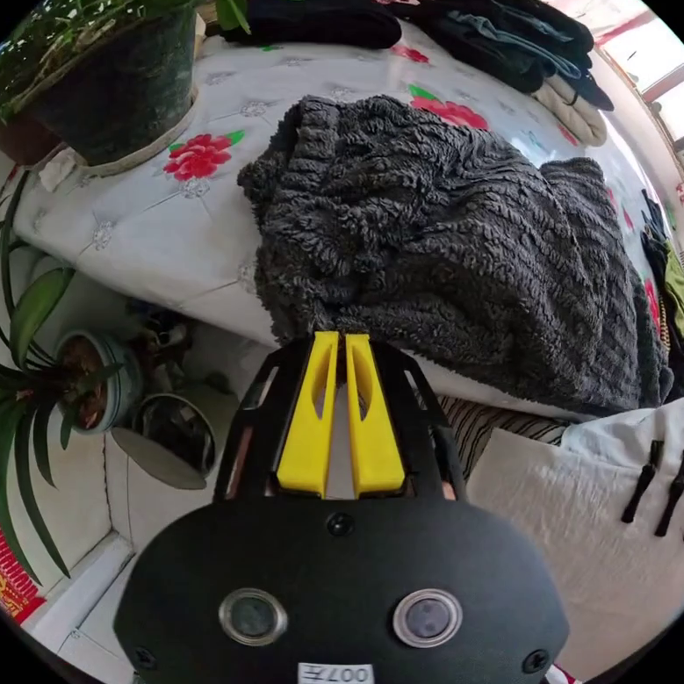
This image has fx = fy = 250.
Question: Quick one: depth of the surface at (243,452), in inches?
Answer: 2.6

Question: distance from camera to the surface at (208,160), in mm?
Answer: 173

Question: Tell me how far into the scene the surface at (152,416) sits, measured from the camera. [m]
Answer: 0.547

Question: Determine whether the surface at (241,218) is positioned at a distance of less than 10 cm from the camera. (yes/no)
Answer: no

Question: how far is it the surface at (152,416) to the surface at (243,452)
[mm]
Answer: 712

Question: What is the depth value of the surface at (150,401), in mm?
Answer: 544

